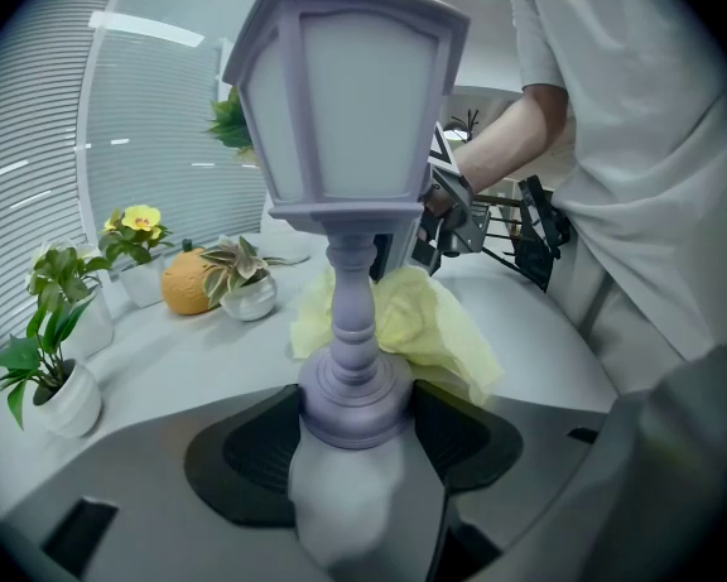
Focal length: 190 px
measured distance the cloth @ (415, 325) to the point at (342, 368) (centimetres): 4.6
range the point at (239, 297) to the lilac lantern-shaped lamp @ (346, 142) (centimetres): 17.2
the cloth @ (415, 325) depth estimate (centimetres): 10.3
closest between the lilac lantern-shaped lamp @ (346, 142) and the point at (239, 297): lilac lantern-shaped lamp @ (346, 142)
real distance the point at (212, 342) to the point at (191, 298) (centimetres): 7.6
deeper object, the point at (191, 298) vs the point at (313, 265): point at (313, 265)
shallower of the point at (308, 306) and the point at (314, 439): point at (314, 439)
